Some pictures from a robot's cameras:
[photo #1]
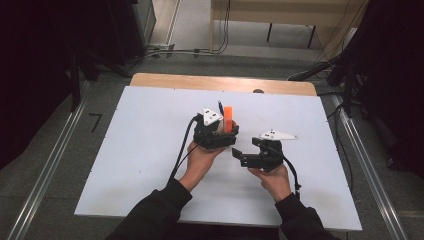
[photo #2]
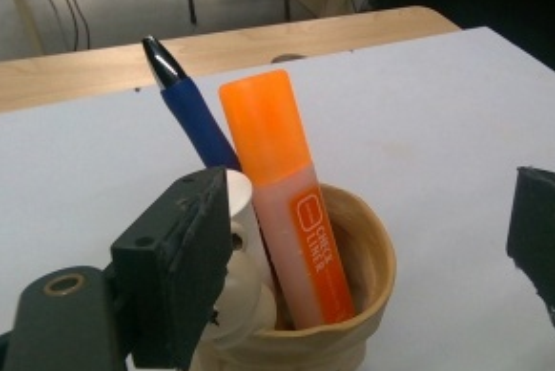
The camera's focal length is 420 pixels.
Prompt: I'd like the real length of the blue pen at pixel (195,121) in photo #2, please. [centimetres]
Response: Approx. 4.7 centimeters

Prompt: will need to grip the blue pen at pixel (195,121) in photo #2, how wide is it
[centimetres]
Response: Approx. 1.1 centimeters

